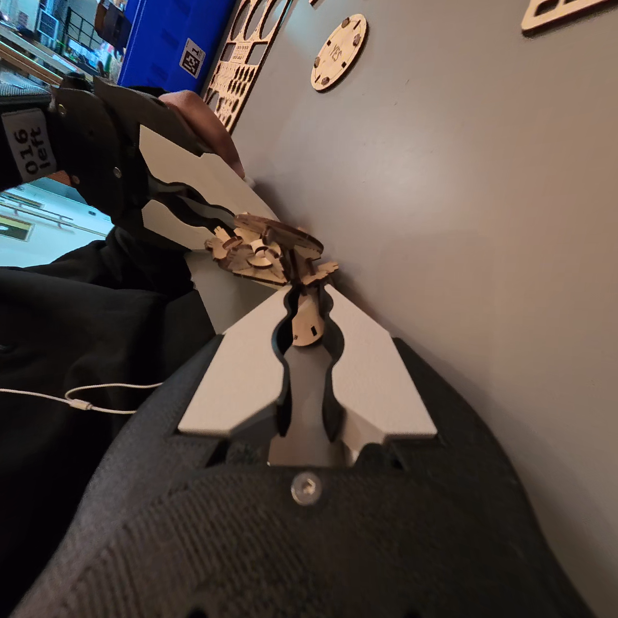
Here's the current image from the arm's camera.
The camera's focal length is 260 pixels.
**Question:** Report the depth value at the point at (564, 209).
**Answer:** Looks like 3.7 inches.

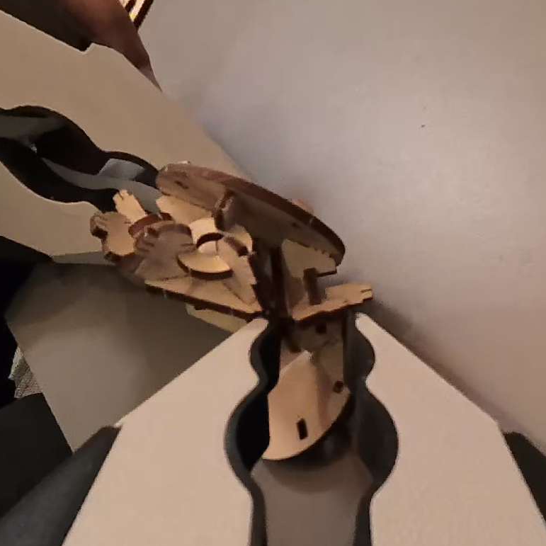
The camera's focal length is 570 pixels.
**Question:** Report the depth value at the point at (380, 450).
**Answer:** Looks like 3.9 inches.

